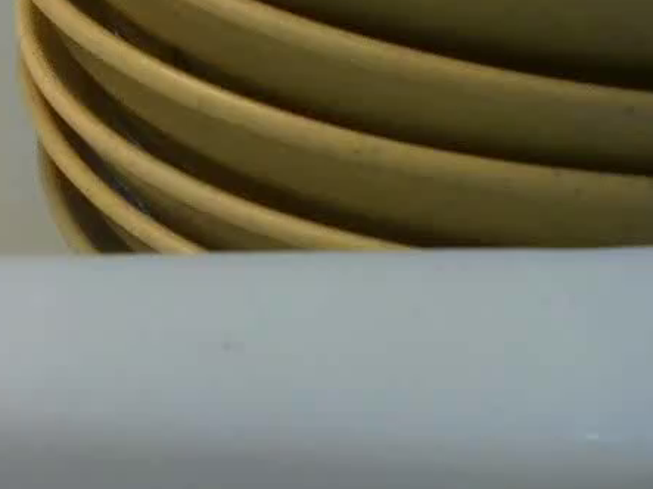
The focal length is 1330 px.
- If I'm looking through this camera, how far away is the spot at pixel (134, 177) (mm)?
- Close to 178 millimeters.
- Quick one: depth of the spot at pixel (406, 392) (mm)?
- 109 millimeters.
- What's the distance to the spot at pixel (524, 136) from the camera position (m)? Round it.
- The depth is 0.15 meters.
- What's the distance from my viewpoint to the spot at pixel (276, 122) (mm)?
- 158 millimeters, roughly.
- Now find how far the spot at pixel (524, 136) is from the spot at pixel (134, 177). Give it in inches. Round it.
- roughly 2 inches
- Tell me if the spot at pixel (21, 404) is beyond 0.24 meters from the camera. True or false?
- false
